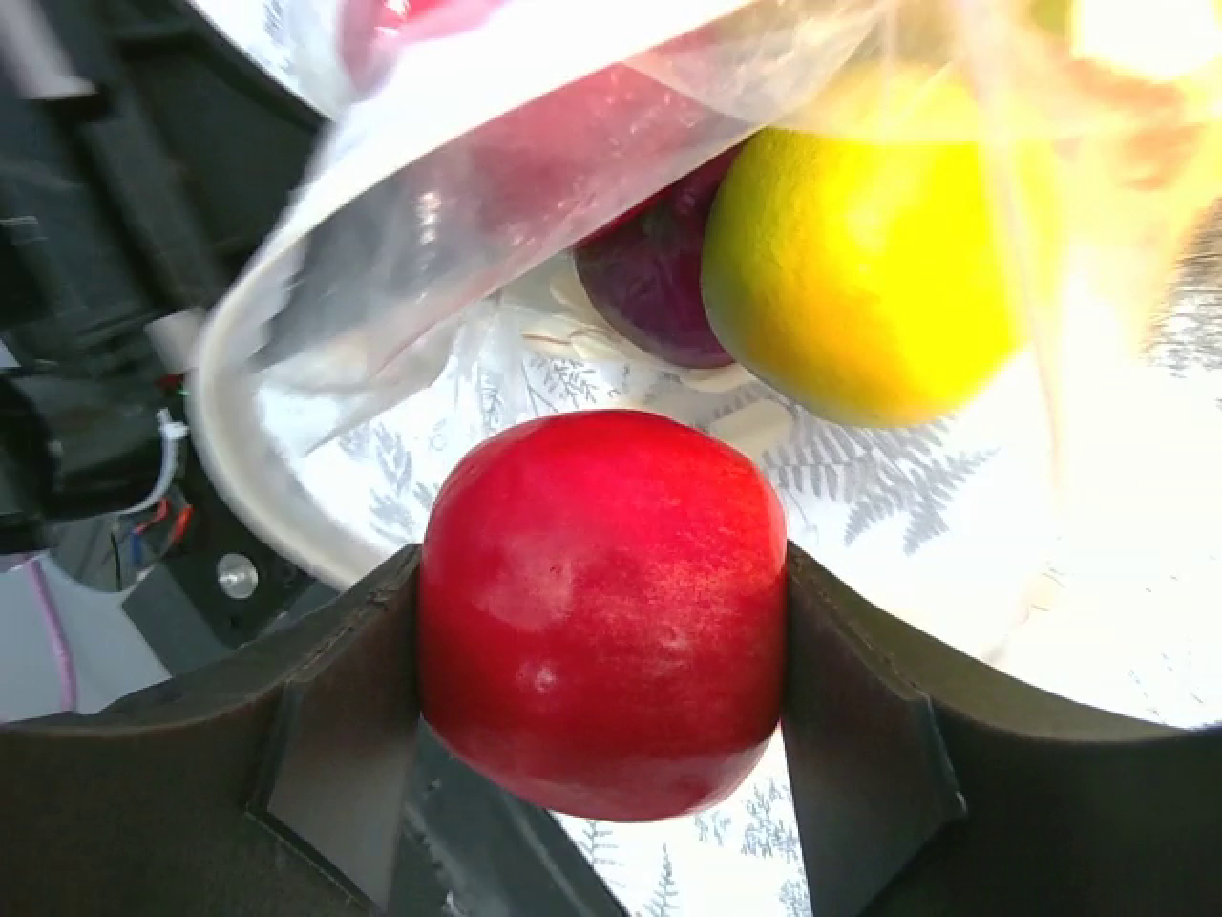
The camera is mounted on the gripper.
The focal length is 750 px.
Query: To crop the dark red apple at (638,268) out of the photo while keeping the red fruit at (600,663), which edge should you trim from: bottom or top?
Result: Top.
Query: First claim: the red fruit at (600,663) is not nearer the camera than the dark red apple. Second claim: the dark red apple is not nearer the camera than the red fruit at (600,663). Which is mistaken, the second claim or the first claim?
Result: The first claim.
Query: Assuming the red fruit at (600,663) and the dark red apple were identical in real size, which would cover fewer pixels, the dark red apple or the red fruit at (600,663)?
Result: The dark red apple.
